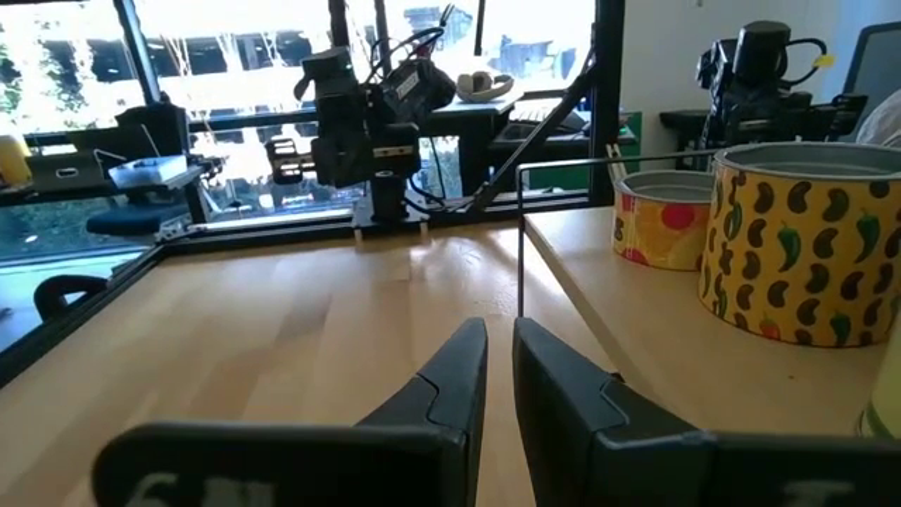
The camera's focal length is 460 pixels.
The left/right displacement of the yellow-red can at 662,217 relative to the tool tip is 8.7 cm to the right.
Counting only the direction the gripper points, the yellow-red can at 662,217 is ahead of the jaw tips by 11.1 cm.
